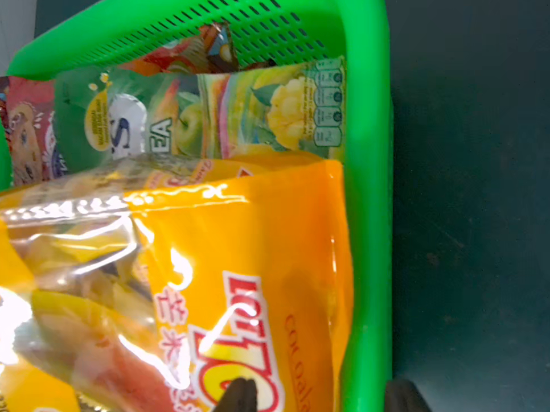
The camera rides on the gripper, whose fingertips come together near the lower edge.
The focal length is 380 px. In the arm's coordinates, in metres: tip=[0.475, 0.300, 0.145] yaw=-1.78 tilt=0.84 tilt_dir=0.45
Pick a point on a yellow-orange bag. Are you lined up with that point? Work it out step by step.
Yellow-orange bag: pixel (130, 284)
Going straight down, the gripper lands at: (452, 331)
Error right in the picture ≈ -0.065 m
Error up in the picture ≈ 0.026 m
Picture right, in the arm's axes = (cos(yaw), sin(yaw)) = (cos(-1.78), sin(-1.78)) = (-0.208, -0.978)
Picture up, in the arm's axes = (-sin(yaw), cos(yaw)) = (0.978, -0.208)
Move = error right * picture right + error up * picture up = -0.065 * (-0.208, -0.978) + 0.026 * (0.978, -0.208) = (0.039, 0.058) m
New position = tip + move = (0.475, 0.300) + (0.039, 0.058) = (0.514, 0.358) m
Distance to move = sqrt(0.039^2 + 0.058^2) = 0.070 m
Lined up (within 0.02 m)? 0.070 >= 0.02, so no
